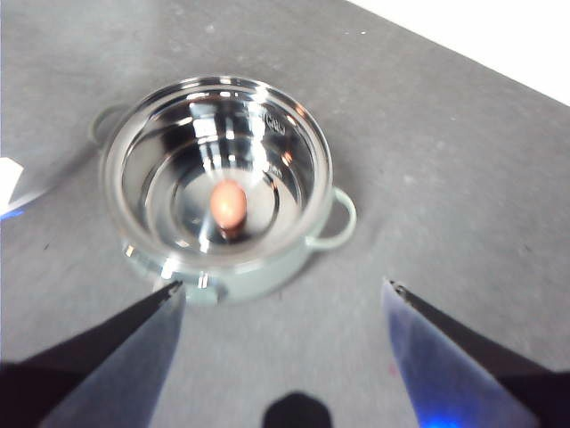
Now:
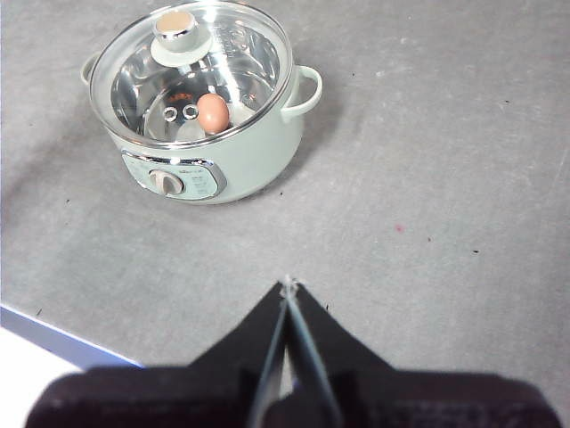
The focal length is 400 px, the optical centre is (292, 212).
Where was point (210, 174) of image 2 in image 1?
[214, 291]
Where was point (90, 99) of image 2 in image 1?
[100, 171]
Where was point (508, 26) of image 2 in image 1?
[548, 158]
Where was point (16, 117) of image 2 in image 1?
[5, 121]
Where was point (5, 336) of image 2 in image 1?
out of view
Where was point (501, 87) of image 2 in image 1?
[526, 231]
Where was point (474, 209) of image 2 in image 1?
hidden
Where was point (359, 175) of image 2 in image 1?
[364, 295]
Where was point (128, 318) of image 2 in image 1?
hidden
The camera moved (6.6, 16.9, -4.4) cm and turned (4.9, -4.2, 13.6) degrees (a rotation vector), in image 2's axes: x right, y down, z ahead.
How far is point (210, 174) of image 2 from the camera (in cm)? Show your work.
In image 1: (214, 291)
Lens distortion: small
With the camera's turn undone = (214, 291) rotated by (-4.9, 4.2, -13.6) degrees = (267, 339)
Disparity in y = 339 - 174 = 165 px
Pixels from centre = 339 - 212 = 127 px
Depth = (focal length * move down - pixels from centre * move ahead) / disparity = (400 * 16.9 - 127 * (-4.4)) / 165 = (6760 - (-558.8)) / 165 = 7318.8 / 165 = 44.4 cm
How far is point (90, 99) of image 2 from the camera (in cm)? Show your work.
In image 1: (100, 171)
Lens distortion: small
With the camera's turn undone = (100, 171) rotated by (-4.9, 4.2, -13.6) degrees = (135, 247)
Disparity in y = 247 - 99 = 148 px
Pixels from centre = 247 - 212 = 35 px
Depth = (focal length * move down - pixels from centre * move ahead) / disparity = (400 * 16.9 - 35 * (-4.4)) / 148 = (6760 - (-154)) / 148 = 6914 / 148 = 46.7 cm
